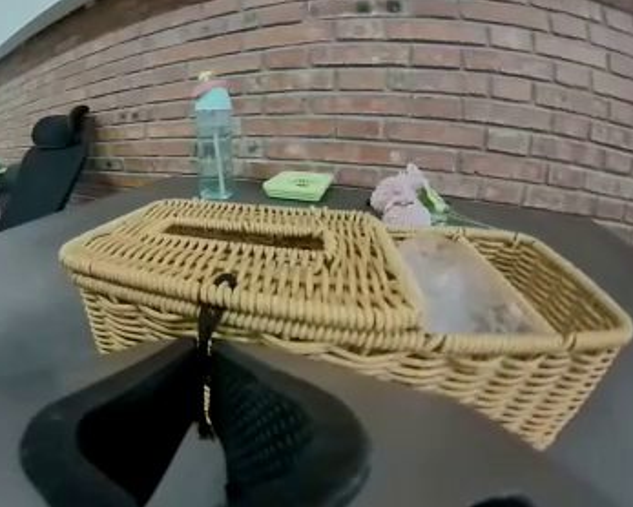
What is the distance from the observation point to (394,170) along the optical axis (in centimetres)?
68.6

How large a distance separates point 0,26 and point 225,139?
1.422 metres

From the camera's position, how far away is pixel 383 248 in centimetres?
16.1

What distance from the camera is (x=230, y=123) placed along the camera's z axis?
20.14 inches

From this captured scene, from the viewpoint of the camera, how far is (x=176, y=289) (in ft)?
0.335

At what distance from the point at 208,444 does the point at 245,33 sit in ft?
2.687

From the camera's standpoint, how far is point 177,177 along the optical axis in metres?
0.751

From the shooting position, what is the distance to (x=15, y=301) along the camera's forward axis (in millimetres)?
171

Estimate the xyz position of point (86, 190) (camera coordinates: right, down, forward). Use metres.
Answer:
(-0.958, -0.249, 0.875)

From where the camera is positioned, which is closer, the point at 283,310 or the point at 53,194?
the point at 283,310

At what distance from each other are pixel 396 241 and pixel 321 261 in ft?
0.221

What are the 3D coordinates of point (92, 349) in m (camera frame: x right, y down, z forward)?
(-0.163, 0.083, 0.163)

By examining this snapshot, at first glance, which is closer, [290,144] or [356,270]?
[356,270]

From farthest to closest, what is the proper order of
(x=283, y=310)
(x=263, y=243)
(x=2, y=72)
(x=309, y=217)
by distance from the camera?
(x=2, y=72)
(x=309, y=217)
(x=263, y=243)
(x=283, y=310)

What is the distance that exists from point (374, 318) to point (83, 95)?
1.239 metres

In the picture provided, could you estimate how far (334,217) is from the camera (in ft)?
0.654

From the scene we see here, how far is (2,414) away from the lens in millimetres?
90

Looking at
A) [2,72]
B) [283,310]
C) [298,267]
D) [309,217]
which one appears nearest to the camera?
[283,310]

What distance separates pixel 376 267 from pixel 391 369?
1.94 inches

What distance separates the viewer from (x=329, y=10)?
21.17 inches

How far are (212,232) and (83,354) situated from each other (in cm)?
14.2

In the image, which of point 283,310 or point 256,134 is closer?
point 283,310

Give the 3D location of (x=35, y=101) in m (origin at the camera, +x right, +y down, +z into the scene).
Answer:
(-1.293, -0.721, 0.724)
